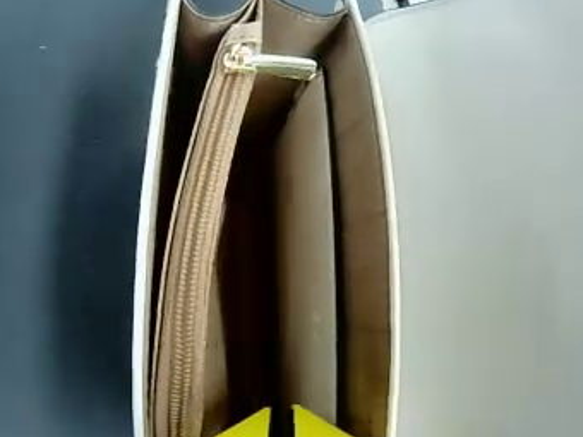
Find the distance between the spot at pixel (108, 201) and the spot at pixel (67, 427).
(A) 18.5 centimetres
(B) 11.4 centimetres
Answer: (B) 11.4 centimetres
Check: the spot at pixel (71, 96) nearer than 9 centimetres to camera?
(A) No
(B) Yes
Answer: (A) No
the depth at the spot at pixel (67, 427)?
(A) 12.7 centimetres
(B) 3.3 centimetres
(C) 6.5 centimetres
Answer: (A) 12.7 centimetres
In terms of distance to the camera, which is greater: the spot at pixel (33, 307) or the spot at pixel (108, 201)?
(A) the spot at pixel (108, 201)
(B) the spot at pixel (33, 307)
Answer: (A) the spot at pixel (108, 201)
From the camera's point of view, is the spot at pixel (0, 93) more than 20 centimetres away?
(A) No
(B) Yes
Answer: (A) No
